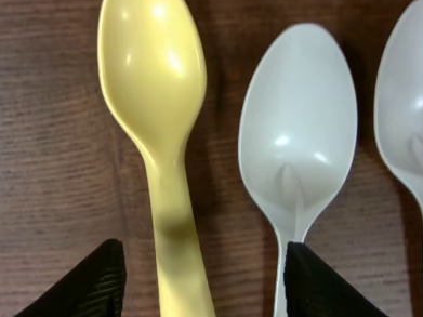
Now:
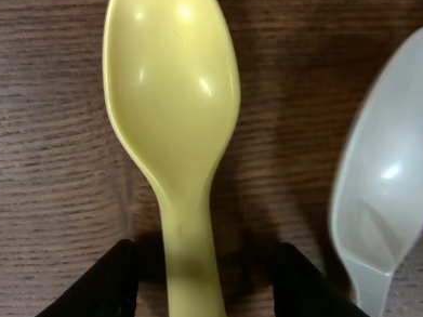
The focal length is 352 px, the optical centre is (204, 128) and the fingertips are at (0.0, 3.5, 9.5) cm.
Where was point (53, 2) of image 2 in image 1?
[56, 7]
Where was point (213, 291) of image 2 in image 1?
[193, 246]
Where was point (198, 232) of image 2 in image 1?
[176, 183]
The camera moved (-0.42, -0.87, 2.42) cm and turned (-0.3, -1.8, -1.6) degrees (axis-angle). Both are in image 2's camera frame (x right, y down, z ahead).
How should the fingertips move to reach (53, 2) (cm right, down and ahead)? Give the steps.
In image 1: (56, 7)
Lens distortion: small
With the camera's turn undone = (56, 7) rotated by (0.3, 1.8, 1.6) degrees = (72, 3)
Shift in x = 72 - 53 = 19 px
Pixels from centre = 72 - 204 = -132 px
Depth = (focal length × move right - pixels from centre × move ahead) / shift = (352 × (-0.42) - (-132) × 2.42) / 19 = (-147.84 - (-319.44)) / 19 = 171.6 / 19 = 9.0 cm
Right of the camera = (x - centre x) × depth / focal length = (53 - 204) × 9.0 / 352 = -3.9 cm
Down from the camera = (y - centre y) × depth / focal length = (2 - 128) × 9.0 / 352 = -3.2 cm
From the fingertips = (right, down, depth) - fingertips = (-3.9, -3.2, 9.0) - (0.0, 3.5, 9.5) = (-3.9, -6.7, -0.5) cm
Between the fingers? no
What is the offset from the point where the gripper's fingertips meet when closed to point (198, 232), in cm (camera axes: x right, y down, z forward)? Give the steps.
In image 1: (176, 183)
Lens distortion: small
With the camera's turn undone = (176, 183) rotated by (0.3, 1.8, 1.6) degrees = (186, 180)
Shift in y = 180 - 232 = -52 px
Pixels from centre = 180 - 128 = 52 px
Depth = (focal length × move down - pixels from centre × move ahead) / shift = (352 × (-0.87) - 52 × 2.42) / (-52) = (-306.24 - 125.84) / (-52) = -432.08 / (-52) = 8.3 cm
Right of the camera = (x - centre x) × depth / focal length = (198 - 204) × 8.3 / 352 = -0.1 cm
Down from the camera = (y - centre y) × depth / focal length = (232 - 128) × 8.3 / 352 = 2.5 cm
From the fingertips = (right, down, depth) - fingertips = (-0.1, 2.5, 8.3) - (0.0, 3.5, 9.5) = (-0.1, -1.0, -1.2) cm
Between the fingers? maybe
